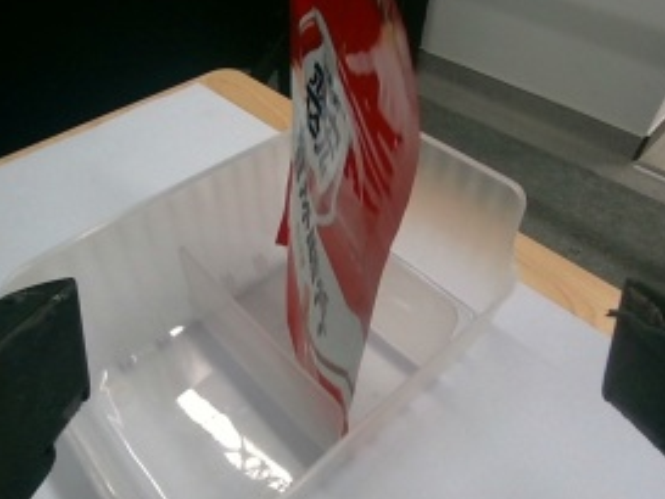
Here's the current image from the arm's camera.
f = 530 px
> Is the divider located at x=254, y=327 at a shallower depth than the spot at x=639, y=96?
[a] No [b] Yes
[b]
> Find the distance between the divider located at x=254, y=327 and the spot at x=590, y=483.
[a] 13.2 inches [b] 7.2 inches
[b]
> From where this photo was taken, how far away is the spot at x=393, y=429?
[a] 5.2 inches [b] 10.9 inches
[b]
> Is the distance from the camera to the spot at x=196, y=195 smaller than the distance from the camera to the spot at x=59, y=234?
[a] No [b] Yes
[b]
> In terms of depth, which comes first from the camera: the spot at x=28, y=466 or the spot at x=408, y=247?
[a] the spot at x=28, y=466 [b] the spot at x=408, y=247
[a]
